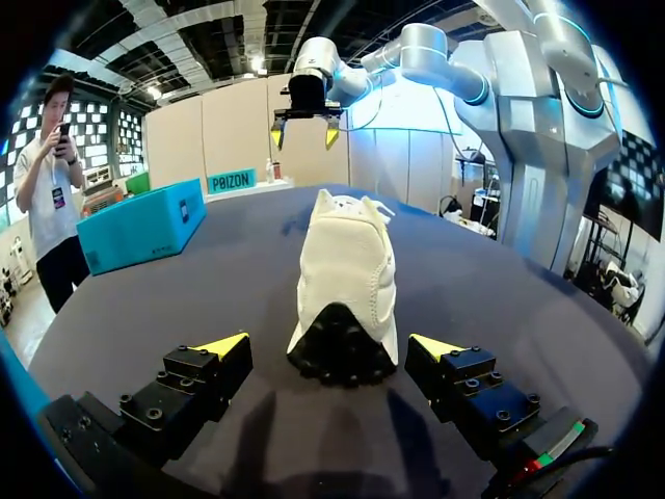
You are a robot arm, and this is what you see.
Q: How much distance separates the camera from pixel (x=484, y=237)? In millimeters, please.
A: 404 millimeters
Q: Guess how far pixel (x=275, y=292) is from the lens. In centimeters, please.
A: 26.7 centimeters
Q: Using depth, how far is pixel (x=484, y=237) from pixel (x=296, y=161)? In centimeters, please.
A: 205.5 centimeters
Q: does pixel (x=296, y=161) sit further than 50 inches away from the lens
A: yes
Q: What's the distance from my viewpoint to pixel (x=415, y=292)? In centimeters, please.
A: 25.2 centimeters
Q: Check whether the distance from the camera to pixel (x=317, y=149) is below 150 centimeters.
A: no
